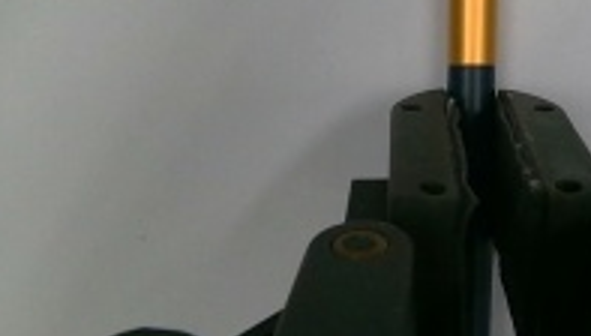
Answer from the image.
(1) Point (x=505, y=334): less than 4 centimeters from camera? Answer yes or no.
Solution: no
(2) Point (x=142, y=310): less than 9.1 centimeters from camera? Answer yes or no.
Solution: no
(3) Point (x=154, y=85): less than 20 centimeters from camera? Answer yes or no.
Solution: yes
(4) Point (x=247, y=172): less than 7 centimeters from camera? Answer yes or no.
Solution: no
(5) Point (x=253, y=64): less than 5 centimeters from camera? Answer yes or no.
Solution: no
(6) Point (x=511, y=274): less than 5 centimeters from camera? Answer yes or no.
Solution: no
